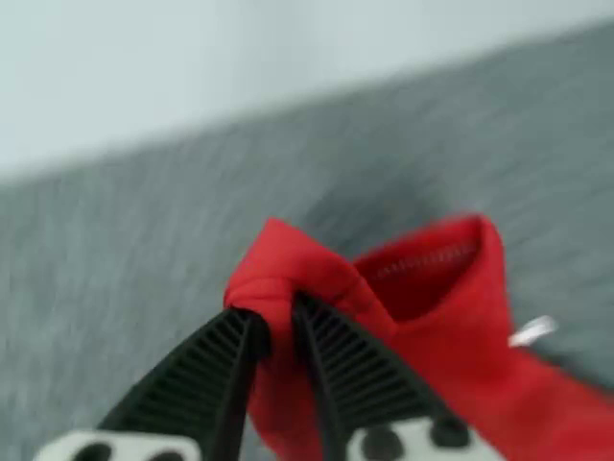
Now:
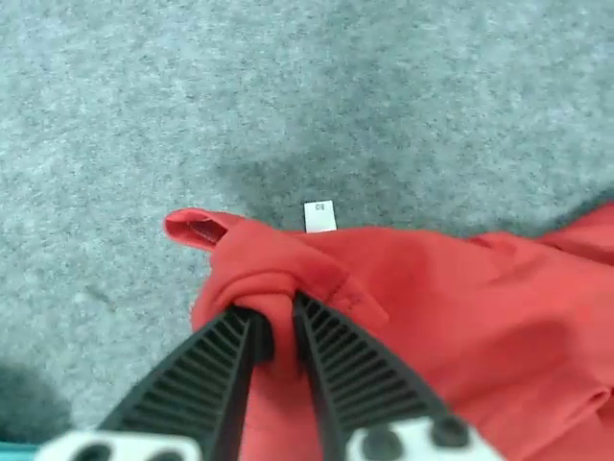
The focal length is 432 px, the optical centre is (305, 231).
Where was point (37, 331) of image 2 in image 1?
out of view
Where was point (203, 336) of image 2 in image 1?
on the gripper
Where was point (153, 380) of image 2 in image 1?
on the gripper
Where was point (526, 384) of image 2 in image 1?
out of view
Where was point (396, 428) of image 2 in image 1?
on the gripper
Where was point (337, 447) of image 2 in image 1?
on the gripper
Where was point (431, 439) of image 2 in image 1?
on the gripper
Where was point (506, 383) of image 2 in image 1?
out of view
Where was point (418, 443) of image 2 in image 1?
on the gripper
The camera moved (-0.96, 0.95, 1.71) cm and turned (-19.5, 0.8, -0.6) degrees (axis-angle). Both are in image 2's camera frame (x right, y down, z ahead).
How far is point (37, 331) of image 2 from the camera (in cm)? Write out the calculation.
In image 1: out of view, so can't triangulate
Depth by eye ≈ 21.2 cm
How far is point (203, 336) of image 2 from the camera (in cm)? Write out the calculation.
In image 1: it moves with the camera, so can't triangulate
Depth by eye ≈ 10.6 cm
